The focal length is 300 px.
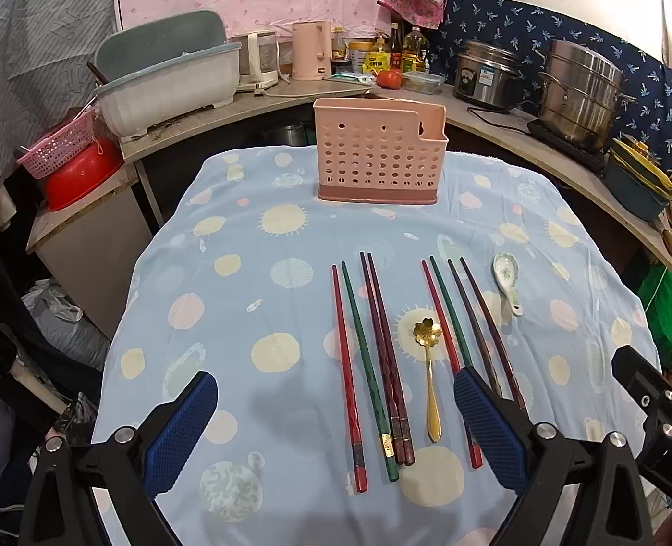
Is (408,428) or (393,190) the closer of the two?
(408,428)

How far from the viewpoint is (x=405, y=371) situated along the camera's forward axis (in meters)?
0.25

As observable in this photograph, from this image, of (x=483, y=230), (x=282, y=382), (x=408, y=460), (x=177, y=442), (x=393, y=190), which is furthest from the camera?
(x=393, y=190)

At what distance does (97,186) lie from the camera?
0.57 metres

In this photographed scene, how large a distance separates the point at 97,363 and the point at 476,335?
0.99 m

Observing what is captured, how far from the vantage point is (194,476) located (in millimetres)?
175

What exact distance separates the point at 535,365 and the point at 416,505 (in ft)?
0.61

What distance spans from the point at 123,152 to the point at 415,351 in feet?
2.38

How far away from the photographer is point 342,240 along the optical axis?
37.5cm

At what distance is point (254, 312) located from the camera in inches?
11.75

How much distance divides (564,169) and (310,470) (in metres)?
0.84

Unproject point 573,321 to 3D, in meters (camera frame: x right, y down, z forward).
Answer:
(0.300, 0.057, 0.280)

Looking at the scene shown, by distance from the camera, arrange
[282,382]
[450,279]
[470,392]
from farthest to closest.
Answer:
[450,279]
[282,382]
[470,392]

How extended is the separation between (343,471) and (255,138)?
98.5cm

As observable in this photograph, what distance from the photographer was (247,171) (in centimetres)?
49.5

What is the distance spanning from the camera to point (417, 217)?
15.86 inches

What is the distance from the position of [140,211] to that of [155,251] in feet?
1.31

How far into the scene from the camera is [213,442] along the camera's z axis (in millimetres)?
198

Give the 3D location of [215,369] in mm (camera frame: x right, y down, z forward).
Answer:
(-112, 89, 249)

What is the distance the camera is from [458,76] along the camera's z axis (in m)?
0.88

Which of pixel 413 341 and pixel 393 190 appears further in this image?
pixel 393 190

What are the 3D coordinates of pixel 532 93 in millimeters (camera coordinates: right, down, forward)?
(859, -795, 904)

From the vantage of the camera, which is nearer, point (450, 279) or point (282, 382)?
point (282, 382)
